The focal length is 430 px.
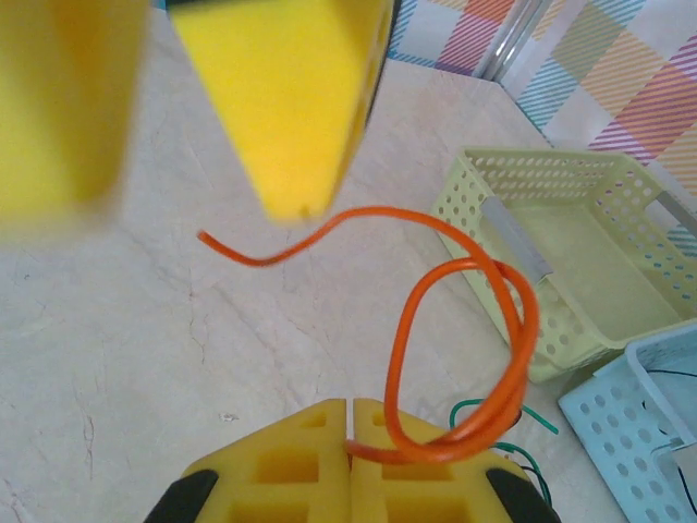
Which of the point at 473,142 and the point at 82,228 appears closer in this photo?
the point at 82,228

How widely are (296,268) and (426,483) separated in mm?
287

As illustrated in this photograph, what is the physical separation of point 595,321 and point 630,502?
0.579 ft

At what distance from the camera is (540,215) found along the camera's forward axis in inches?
20.18

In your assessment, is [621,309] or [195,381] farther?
[621,309]

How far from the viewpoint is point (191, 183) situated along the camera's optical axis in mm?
360

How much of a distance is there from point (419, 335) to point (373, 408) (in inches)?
10.35

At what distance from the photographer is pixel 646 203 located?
1.638 ft

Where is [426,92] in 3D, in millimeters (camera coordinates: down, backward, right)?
(-254, -632, 123)

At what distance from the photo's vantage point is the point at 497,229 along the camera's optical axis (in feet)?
1.120

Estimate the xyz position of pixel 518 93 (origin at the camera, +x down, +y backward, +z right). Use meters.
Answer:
(-0.305, -0.762, 0.315)

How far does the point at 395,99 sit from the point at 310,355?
16.40 inches

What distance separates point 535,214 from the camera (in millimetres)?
510

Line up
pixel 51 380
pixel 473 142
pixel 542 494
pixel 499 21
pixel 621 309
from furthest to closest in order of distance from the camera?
pixel 499 21
pixel 473 142
pixel 621 309
pixel 542 494
pixel 51 380

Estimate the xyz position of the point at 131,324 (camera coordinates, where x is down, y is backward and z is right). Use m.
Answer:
(0.038, -0.268, -0.134)

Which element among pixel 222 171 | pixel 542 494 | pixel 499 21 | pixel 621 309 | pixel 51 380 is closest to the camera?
pixel 51 380

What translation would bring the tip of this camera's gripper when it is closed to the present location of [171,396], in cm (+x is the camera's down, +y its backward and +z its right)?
(4.3, -15.7, -10.2)

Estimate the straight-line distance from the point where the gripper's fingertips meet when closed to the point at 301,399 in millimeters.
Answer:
192

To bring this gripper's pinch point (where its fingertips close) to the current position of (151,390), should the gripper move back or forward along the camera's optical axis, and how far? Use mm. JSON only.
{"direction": "forward", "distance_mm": 155}

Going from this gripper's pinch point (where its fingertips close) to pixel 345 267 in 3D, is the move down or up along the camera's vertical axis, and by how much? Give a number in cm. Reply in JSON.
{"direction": "up", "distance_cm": 3.1}

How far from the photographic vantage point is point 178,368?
26.1 centimetres

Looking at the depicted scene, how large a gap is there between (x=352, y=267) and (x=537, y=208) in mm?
285

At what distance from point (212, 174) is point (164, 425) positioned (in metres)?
0.218

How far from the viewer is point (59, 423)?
22.2 cm

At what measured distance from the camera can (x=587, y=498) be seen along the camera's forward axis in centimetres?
30.0

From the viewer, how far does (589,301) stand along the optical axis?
440mm

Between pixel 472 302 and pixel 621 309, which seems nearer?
pixel 472 302
